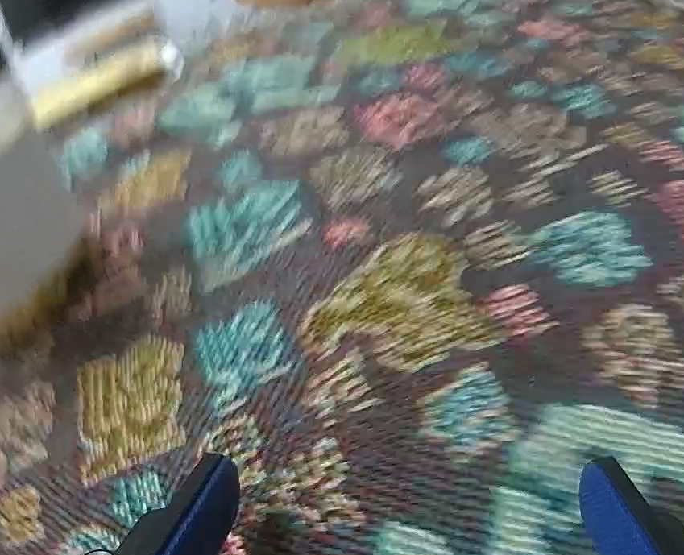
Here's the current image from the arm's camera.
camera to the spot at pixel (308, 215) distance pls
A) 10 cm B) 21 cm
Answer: B)
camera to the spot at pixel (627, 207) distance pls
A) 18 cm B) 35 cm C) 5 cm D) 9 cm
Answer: A)
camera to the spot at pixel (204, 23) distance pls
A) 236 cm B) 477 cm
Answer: A)
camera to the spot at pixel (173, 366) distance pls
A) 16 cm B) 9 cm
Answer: A)
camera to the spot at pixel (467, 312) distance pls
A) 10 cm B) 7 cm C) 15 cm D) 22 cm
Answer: C)
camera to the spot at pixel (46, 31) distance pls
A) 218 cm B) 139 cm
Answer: A)
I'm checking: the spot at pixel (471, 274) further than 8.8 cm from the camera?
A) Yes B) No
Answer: A)
